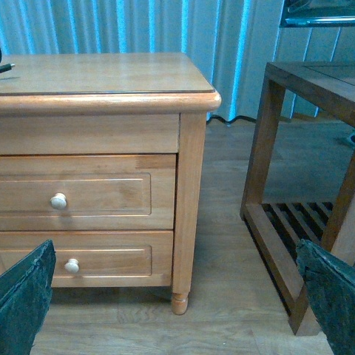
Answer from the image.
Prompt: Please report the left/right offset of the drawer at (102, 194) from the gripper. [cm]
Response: left: 8 centimetres

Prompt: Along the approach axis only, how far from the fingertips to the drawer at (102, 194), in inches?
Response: approximately 13 inches

